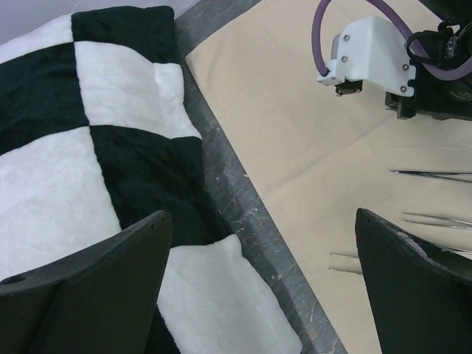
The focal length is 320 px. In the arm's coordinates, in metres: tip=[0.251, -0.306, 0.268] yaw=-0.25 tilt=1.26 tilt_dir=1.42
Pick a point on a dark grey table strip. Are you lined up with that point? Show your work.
Dark grey table strip: pixel (229, 187)
Going straight down, the gripper lands at: (327, 264)
Offset right in the image ≈ -0.128 m
Offset up in the image ≈ 0.109 m
Image right, in the arm's axes = (cos(yaw), sin(yaw)) = (cos(-0.25), sin(-0.25)) = (0.969, -0.247)
Image up, in the arm's axes = (-sin(yaw), cos(yaw)) = (0.247, 0.969)
Move = offset right · image right + offset up · image up = -0.128 · (0.969, -0.247) + 0.109 · (0.247, 0.969) = (-0.097, 0.137) m
New position = tip + move = (0.251, -0.306) + (-0.097, 0.137) = (0.154, -0.169) m
Length of the move = √((-0.097)² + 0.137²) = 0.168 m
Lined up (within 0.02 m)? 0.168 ≥ 0.02, so no
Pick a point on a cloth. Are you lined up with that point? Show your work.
Cloth: pixel (320, 144)
Going straight down, the gripper lands at: (327, 264)
Offset right in the image ≈ 0.002 m
Offset up in the image ≈ 0.152 m
Image right, in the arm's axes = (cos(yaw), sin(yaw)) = (cos(-0.25), sin(-0.25)) = (0.969, -0.247)
Image up, in the arm's axes = (-sin(yaw), cos(yaw)) = (0.247, 0.969)
Move = offset right · image right + offset up · image up = 0.002 · (0.969, -0.247) + 0.152 · (0.247, 0.969) = (0.039, 0.147) m
New position = tip + move = (0.251, -0.306) + (0.039, 0.147) = (0.290, -0.159) m
Length of the move = √(0.039² + 0.147²) = 0.152 m
Lined up (within 0.02 m)? 0.152 ≥ 0.02, so no
